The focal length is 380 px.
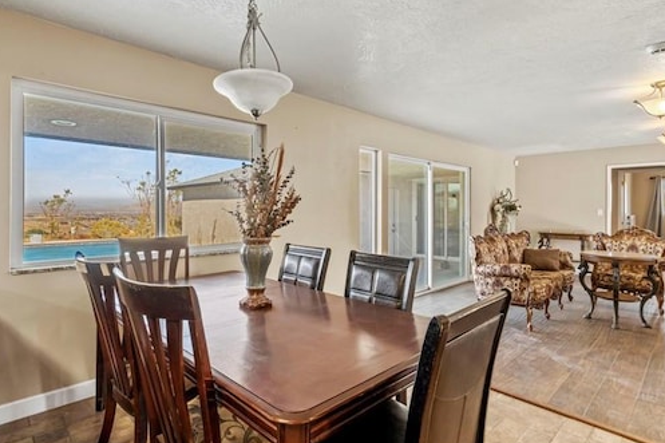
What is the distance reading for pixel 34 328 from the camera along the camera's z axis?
2375mm

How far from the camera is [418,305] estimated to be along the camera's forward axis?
4930mm

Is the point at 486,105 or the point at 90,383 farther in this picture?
the point at 486,105

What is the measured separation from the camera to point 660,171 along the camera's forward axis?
777cm

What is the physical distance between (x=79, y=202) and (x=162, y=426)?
1.89 metres

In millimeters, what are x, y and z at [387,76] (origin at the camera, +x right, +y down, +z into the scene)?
(481, -1272, 3267)

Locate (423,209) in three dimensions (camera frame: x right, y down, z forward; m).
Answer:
(1.40, -0.19, 5.81)

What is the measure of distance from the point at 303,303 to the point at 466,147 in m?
5.33

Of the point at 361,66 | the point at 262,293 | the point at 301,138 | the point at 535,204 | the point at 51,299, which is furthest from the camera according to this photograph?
the point at 535,204

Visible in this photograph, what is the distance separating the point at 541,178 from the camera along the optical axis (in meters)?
7.66

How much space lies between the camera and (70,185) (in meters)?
2.55

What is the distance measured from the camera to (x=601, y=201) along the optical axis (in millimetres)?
6915

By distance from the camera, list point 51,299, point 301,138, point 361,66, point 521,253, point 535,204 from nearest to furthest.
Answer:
point 51,299, point 361,66, point 301,138, point 521,253, point 535,204

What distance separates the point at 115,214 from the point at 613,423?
351 centimetres

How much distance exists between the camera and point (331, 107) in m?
4.12

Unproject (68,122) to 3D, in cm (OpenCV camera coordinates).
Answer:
(-178, -67, 253)

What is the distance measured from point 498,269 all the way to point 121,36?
4.01 meters

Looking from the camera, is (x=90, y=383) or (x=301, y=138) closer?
(x=90, y=383)

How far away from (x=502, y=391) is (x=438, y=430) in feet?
6.41

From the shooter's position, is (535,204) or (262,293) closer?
(262,293)

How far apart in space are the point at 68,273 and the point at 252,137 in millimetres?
1821

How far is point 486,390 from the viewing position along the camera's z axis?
1.33 meters

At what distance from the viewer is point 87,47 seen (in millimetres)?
2491
